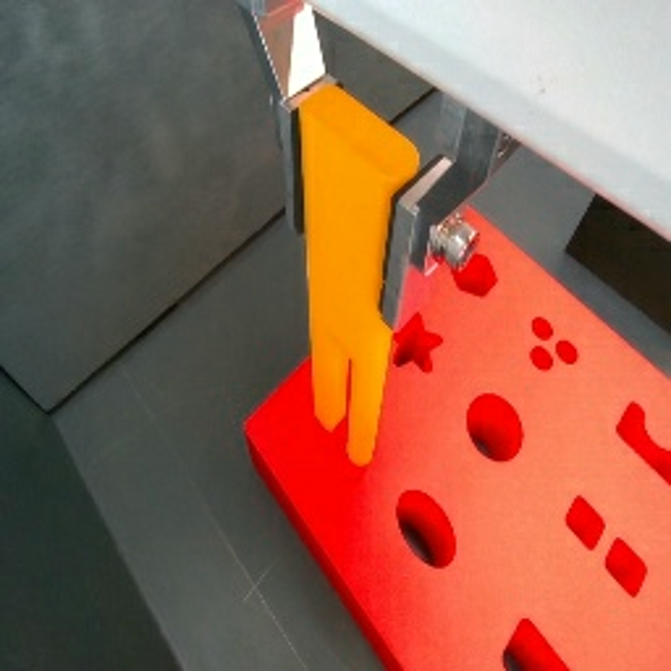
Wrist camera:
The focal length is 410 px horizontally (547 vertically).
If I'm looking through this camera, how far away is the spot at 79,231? about 0.306 meters
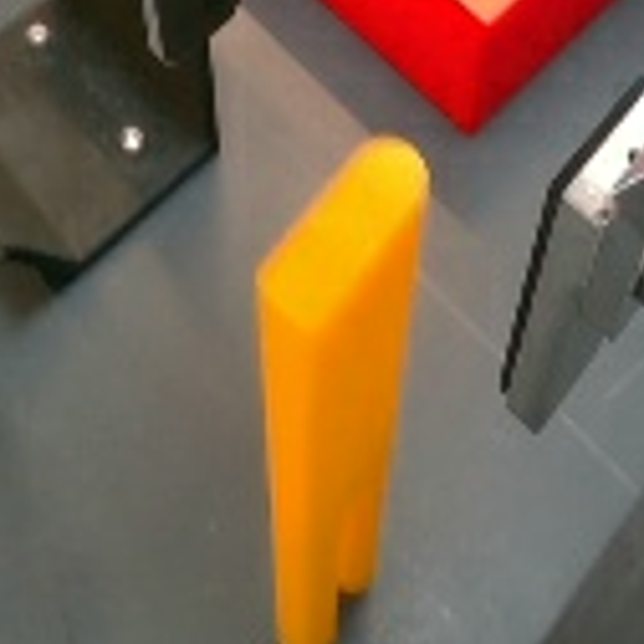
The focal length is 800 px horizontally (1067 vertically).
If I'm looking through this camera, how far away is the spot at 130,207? about 0.343 meters
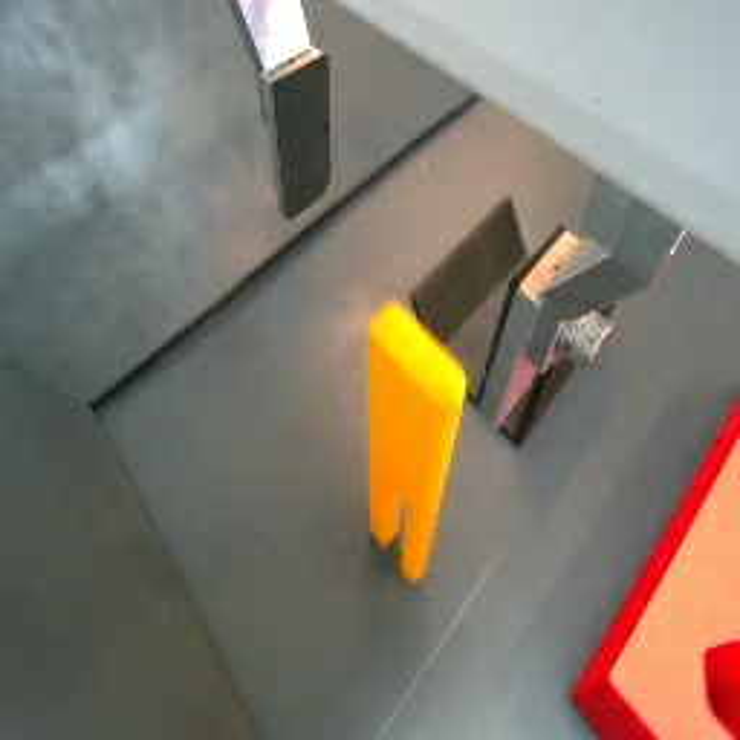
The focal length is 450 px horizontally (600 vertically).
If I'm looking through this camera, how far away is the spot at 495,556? about 0.281 meters
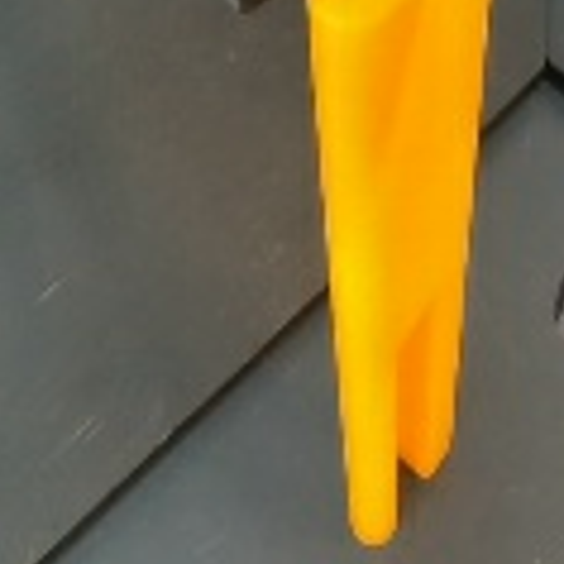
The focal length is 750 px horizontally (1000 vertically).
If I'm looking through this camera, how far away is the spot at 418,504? about 0.237 meters
